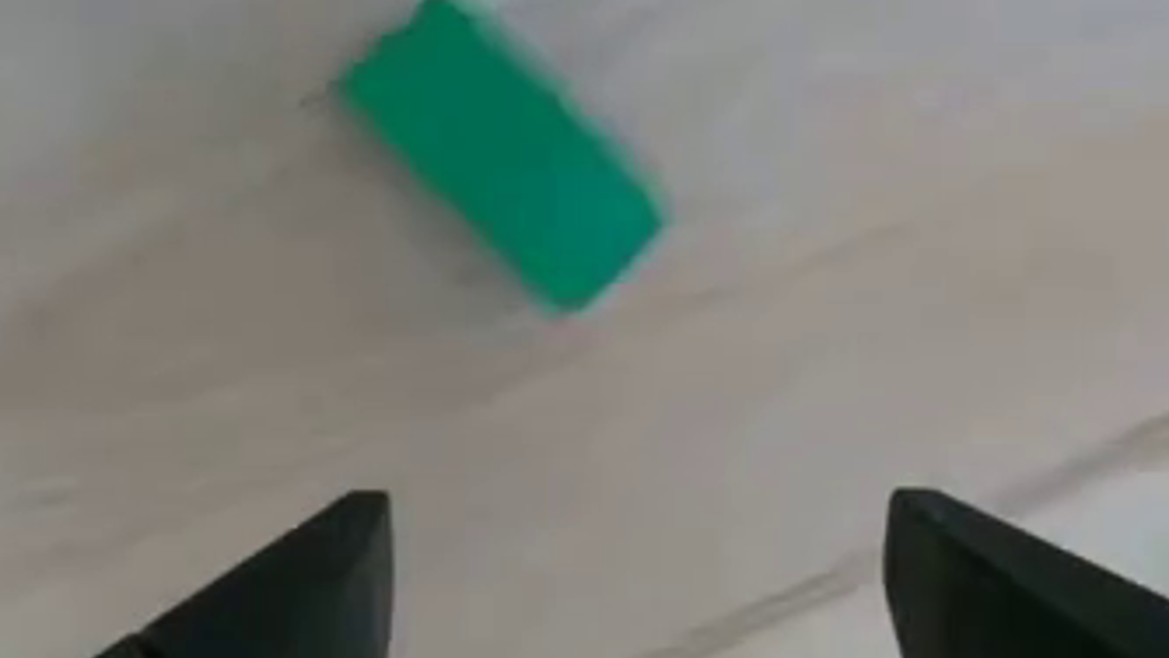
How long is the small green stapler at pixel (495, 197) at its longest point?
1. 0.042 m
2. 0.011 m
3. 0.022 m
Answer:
1.
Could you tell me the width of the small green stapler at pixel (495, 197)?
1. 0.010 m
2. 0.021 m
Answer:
2.
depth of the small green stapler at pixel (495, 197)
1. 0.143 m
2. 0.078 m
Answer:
1.
